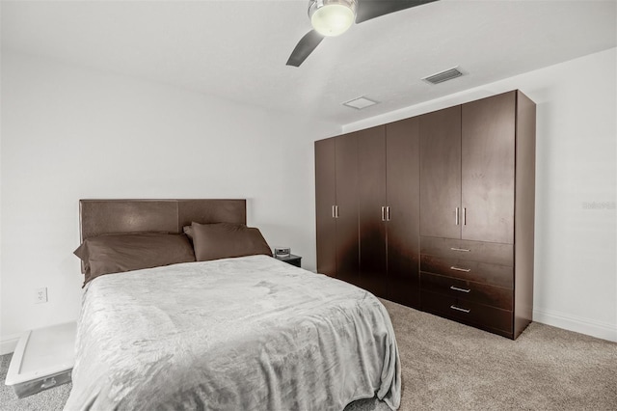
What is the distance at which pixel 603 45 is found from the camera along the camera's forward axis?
231cm

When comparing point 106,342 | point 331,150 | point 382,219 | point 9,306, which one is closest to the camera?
point 106,342

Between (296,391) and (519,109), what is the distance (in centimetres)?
265

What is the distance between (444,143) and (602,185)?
128cm

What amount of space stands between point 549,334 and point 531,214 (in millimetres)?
1053

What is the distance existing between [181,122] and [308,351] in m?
2.75

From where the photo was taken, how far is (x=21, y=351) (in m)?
2.05

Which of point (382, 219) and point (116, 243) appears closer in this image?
point (116, 243)

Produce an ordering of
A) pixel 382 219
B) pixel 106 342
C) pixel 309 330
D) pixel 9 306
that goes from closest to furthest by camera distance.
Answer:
pixel 106 342 < pixel 309 330 < pixel 9 306 < pixel 382 219

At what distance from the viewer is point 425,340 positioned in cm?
241

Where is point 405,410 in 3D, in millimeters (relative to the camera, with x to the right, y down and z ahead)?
(541, 1145, 1601)

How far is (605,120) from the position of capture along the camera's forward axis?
2.39 m

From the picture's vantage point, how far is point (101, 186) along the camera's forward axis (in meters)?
2.67

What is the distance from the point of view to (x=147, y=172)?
9.59 ft

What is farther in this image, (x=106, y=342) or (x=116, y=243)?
(x=116, y=243)

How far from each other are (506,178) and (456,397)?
1.74m

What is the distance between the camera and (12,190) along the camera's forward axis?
7.53 ft

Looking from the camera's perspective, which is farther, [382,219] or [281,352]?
[382,219]

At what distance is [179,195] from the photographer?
10.2 ft

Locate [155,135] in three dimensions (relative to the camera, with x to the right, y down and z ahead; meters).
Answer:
(-1.58, -0.72, 2.97)

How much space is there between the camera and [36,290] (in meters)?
2.39

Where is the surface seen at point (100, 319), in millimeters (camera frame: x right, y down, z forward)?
(-999, 549, 1377)

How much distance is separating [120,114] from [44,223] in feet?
3.83
